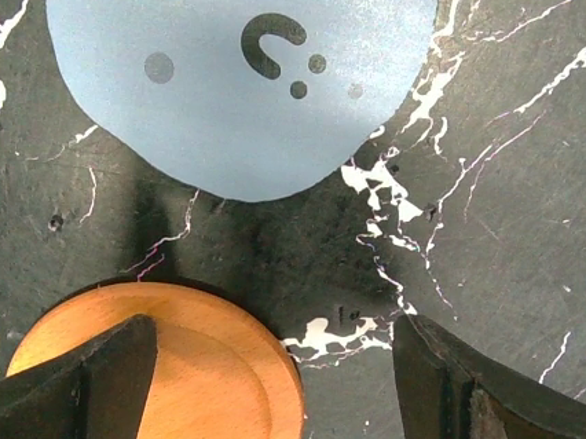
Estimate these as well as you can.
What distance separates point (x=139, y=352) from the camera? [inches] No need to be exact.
about 5 in
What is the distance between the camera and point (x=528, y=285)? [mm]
about 159 mm
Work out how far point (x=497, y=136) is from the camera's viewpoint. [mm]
about 144 mm
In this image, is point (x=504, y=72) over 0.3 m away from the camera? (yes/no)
no
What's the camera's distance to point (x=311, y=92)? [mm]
about 136 mm
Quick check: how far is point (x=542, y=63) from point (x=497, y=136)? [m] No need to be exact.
about 0.02 m
